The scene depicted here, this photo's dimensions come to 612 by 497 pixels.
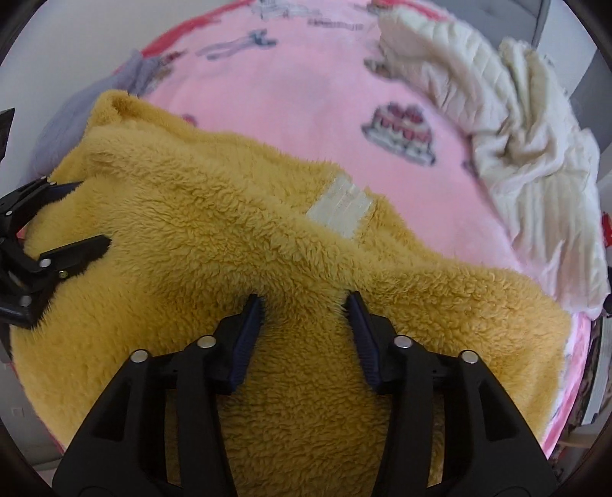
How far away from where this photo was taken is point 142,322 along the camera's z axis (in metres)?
0.09

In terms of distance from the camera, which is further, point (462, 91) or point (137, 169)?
point (462, 91)

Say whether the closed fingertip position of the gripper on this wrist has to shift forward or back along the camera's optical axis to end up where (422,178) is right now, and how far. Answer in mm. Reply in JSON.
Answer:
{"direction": "forward", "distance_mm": 99}

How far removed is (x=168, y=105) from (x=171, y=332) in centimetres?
34.3

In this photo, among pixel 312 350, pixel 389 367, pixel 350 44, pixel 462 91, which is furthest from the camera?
pixel 350 44

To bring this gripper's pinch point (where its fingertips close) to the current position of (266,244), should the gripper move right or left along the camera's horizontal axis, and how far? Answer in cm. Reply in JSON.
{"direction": "left", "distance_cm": 1.9}

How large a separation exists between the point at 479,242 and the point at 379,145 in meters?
0.16

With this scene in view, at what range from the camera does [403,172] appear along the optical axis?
230 millimetres

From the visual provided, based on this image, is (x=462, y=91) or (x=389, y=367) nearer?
(x=389, y=367)

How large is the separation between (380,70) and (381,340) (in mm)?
408

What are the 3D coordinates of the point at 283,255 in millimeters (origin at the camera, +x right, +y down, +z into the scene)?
(-10, 6, 110)

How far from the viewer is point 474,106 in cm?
20.5

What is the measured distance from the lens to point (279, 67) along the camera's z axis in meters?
0.30

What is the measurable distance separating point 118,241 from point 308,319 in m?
0.12

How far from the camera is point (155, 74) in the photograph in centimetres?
32.1

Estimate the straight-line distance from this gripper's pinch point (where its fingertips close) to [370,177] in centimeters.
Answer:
15.7

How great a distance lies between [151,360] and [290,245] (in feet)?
0.26

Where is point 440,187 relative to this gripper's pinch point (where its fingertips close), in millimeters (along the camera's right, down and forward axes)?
(151, -97, 96)

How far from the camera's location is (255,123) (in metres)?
0.25

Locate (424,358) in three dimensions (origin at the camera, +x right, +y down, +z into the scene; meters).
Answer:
(0.040, 0.039, 0.064)

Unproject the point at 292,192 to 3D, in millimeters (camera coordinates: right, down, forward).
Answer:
(-8, -34, 159)

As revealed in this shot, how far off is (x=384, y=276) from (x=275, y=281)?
5.4cm

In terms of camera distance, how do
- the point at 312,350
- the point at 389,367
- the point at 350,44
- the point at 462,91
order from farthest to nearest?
the point at 350,44 > the point at 462,91 > the point at 312,350 > the point at 389,367

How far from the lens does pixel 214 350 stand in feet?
0.22

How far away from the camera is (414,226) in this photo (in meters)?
0.21

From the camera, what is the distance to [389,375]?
6.3 cm
